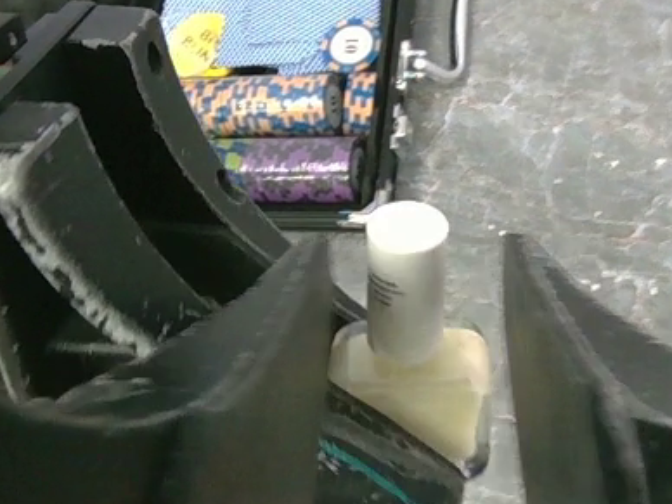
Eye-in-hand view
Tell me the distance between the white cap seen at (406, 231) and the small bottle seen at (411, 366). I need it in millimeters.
about 32mm

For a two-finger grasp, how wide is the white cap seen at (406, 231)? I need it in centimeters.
about 1.4cm

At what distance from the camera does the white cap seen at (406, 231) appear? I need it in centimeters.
about 14.0cm

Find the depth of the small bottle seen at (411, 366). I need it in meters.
about 0.153m

